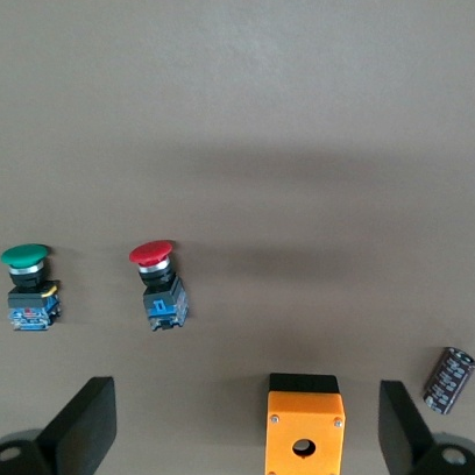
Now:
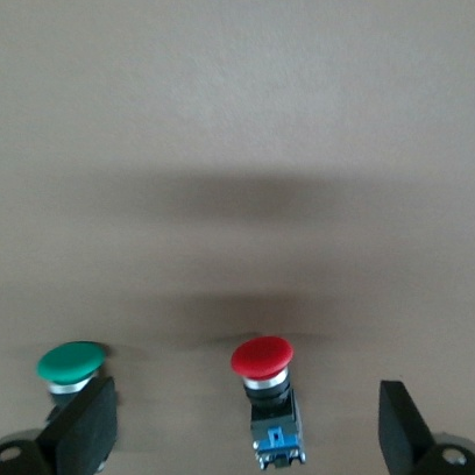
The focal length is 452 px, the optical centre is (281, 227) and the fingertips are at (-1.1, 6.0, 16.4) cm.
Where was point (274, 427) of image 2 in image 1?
[157, 299]
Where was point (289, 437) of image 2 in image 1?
[169, 306]
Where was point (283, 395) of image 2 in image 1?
[164, 277]
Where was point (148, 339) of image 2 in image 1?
[85, 245]
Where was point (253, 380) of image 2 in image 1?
[143, 266]
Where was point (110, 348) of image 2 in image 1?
[54, 249]
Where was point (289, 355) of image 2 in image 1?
[169, 249]
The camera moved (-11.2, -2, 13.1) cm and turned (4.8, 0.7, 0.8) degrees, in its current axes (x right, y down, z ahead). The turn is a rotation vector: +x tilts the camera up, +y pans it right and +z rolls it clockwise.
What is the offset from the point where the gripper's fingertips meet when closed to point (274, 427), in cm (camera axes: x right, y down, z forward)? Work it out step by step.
Same point in image 1: (157, 299)
Lens distortion: small
Corrected for the turn = (157, 299) rotated by (-4.8, -0.7, -0.8) degrees = (150, 341)
Parallax in x = 150 - 274 = -124 px
Pixels from centre = 150 - 281 = -131 px
Depth = (focal length * move right - pixels from centre * move ahead) / parallax = (452 * (-11.2) - (-131) * 13.1) / (-124) = (-5062.4 - (-1716.1)) / (-124) = -3346.3 / (-124) = 27.0 cm
Right of the camera = (x - centre x) * depth / focal length = (274 - 281) * 27.0 / 452 = -0.4 cm
Down from the camera = (y - centre y) * depth / focal length = (427 - 227) * 27.0 / 452 = 11.9 cm
Offset = (right, down, depth) - fingertips = (-0.4, 11.9, 27.0) - (-1.1, 6.0, 16.4) = (0.7, 5.9, 10.6) cm
Between the fingers? no
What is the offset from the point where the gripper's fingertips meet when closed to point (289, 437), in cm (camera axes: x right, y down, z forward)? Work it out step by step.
Same point in image 1: (169, 306)
Lens distortion: small
Corrected for the turn = (169, 306) rotated by (-4.8, -0.7, -0.8) degrees = (162, 348)
Parallax in x = 162 - 289 = -127 px
Pixels from centre = 162 - 281 = -119 px
Depth = (focal length * move right - pixels from centre * move ahead) / parallax = (452 * (-11.2) - (-119) * 13.1) / (-127) = (-5062.4 - (-1558.9)) / (-127) = -3503.5 / (-127) = 27.6 cm
Right of the camera = (x - centre x) * depth / focal length = (289 - 281) * 27.6 / 452 = 0.5 cm
Down from the camera = (y - centre y) * depth / focal length = (437 - 227) * 27.6 / 452 = 12.8 cm
Offset = (right, down, depth) - fingertips = (0.5, 12.8, 27.6) - (-1.1, 6.0, 16.4) = (1.6, 6.8, 11.2) cm
Between the fingers? no
